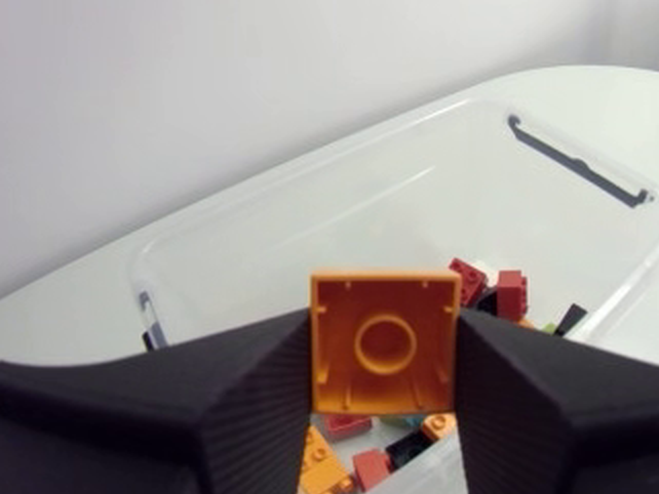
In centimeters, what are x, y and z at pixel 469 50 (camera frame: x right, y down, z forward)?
(22.1, -31.5, 67.4)

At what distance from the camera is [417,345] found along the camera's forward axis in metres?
0.09

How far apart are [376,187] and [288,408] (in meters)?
0.25

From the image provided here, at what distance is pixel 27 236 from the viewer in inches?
18.45

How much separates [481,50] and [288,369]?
74.7 cm

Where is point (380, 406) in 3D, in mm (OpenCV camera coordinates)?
(10, 34, 94)

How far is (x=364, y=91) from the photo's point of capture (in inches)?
24.27

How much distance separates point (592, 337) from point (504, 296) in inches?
6.49

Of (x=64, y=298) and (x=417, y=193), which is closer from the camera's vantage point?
(x=417, y=193)

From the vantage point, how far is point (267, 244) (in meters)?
0.29

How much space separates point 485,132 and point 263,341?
30.1 centimetres

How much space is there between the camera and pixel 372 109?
644 millimetres

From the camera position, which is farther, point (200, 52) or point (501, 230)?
point (200, 52)

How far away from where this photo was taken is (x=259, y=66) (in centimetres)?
51.3

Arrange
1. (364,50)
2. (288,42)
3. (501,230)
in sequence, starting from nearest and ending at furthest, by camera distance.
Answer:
(501,230), (288,42), (364,50)

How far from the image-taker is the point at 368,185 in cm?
30.7

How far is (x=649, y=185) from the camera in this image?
0.24 m

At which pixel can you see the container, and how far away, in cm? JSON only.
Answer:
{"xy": [284, 185], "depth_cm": 27.7}
